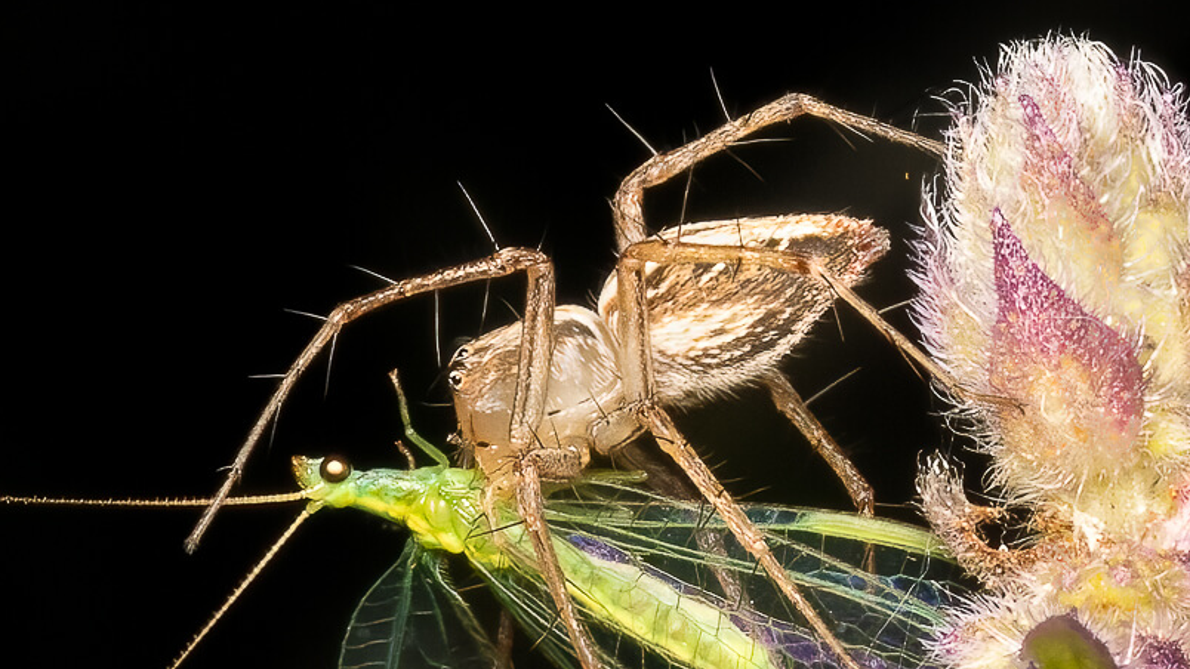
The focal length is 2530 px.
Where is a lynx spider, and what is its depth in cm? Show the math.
Location: (643, 348)
Edge pixels: (188, 548), (940, 150)
Size in pixels = sqrt((940 - 188)^2 + (548 - 150)^2) = 851 px
Real size: about 1.5 cm
Depth = focal length * real size / size in pixels = 2530 * 1.5 / 851 = 4.5 cm
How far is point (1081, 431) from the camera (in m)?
0.030
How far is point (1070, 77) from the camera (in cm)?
3.1
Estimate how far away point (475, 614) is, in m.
0.055
